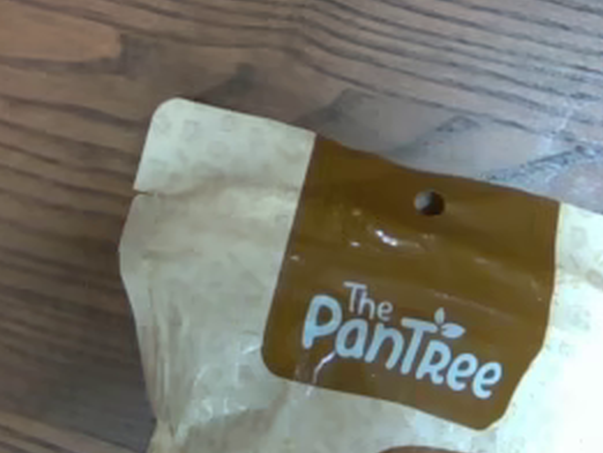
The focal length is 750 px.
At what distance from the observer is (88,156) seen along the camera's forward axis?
22.0 cm

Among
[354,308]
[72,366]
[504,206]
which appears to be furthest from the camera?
[72,366]

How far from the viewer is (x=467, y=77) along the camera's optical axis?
21.4 cm

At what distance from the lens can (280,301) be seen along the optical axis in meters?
0.182

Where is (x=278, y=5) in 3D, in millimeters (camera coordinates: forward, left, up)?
(215, 7, 62)

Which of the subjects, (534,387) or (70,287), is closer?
(534,387)

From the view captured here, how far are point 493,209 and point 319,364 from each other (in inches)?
2.48

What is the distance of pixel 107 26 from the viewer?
0.218 m

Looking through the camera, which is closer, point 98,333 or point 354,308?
point 354,308

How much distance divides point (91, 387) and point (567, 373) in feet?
0.448

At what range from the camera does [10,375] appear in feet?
0.743

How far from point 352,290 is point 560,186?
0.071 metres

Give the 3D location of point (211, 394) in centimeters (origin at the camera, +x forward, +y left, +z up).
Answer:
(18.2, 2.2, -4.1)

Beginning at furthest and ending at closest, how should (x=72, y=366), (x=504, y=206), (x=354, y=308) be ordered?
1. (x=72, y=366)
2. (x=504, y=206)
3. (x=354, y=308)

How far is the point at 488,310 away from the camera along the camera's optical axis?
191mm

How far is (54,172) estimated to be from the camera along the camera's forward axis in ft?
0.726

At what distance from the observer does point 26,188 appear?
0.729 ft

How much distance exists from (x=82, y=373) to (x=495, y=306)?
12.3 cm

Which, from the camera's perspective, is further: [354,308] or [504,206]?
[504,206]

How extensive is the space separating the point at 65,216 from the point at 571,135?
14.6 cm

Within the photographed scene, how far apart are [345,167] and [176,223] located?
0.046 m

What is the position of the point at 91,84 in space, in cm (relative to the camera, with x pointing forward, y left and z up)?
(21.9, 6.2, 4.2)

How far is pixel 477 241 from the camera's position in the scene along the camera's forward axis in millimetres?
197
